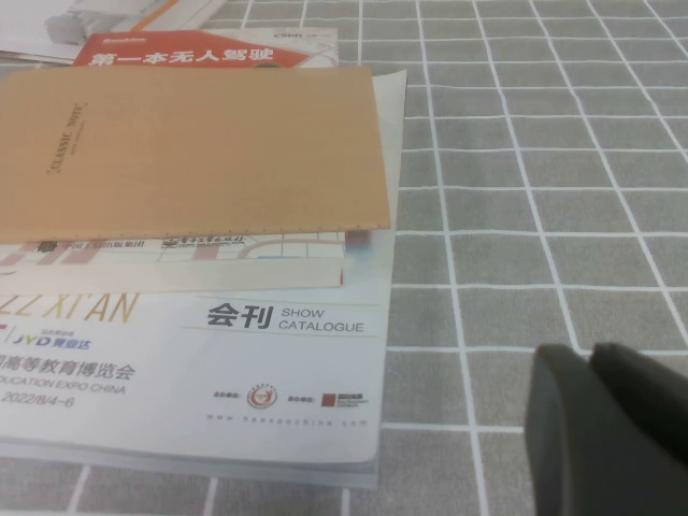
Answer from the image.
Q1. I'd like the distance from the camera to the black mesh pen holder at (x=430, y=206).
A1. I don't see a black mesh pen holder.

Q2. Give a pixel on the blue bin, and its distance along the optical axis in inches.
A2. I don't see a blue bin.

